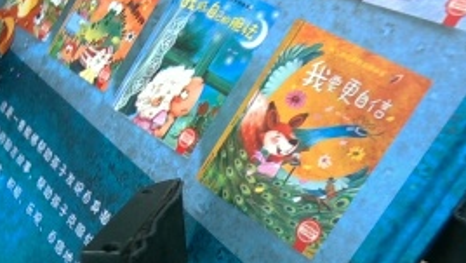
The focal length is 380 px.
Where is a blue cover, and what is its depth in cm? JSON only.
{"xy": [30, 161], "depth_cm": 13.8}
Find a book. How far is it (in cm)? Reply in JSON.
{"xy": [334, 98], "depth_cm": 8.6}
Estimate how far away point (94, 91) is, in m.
0.125
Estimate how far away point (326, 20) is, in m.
0.089
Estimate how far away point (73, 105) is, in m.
0.130
